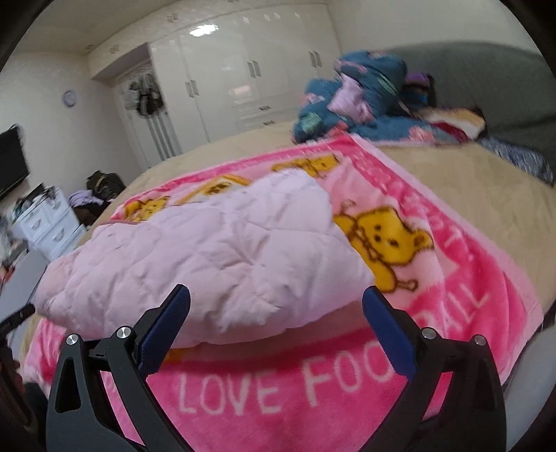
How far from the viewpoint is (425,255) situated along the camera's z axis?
0.732 feet

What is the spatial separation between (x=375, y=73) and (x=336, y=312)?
3.463 ft

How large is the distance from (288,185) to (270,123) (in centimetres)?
253.8

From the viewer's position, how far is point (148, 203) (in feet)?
2.300

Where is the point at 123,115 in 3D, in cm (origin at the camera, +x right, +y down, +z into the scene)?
(-248.9, -182.7, 243.9)

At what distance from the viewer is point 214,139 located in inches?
98.13

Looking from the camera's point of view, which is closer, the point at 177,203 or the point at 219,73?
the point at 177,203

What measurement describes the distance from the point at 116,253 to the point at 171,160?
5.138ft

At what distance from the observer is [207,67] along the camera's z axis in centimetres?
194.5

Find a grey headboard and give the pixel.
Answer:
[487,90]

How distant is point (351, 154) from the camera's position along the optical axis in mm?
621

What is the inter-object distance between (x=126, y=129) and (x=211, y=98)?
1.705m

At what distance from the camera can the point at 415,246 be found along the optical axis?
0.247 meters

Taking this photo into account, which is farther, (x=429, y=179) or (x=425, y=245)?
(x=429, y=179)

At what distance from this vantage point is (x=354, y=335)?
0.191 meters

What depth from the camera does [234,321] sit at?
17.3 cm

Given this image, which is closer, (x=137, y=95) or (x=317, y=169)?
(x=317, y=169)

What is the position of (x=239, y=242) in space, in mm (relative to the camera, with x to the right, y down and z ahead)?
(-41, 15, 234)
